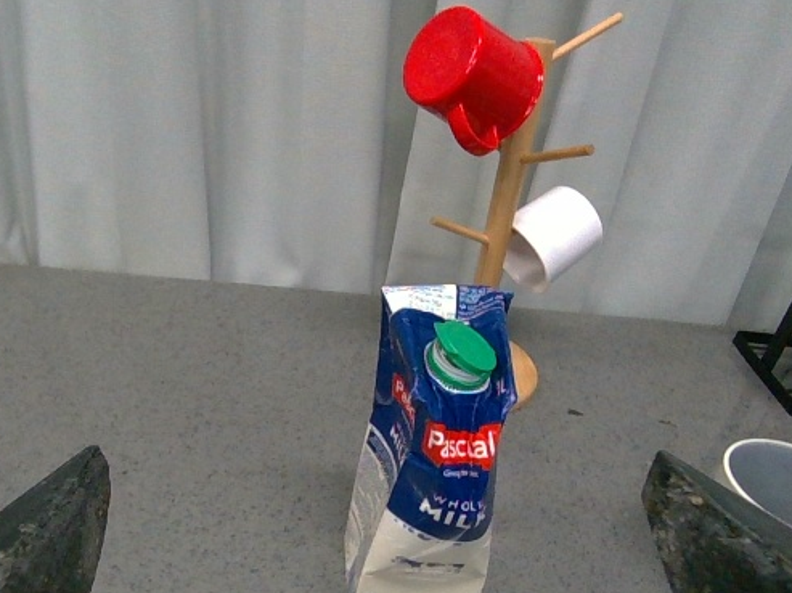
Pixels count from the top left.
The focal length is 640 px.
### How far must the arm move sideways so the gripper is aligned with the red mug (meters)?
right by 0.097 metres

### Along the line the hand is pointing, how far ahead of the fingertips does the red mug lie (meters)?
around 0.358 metres

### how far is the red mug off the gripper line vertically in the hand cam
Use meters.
up by 0.019 metres

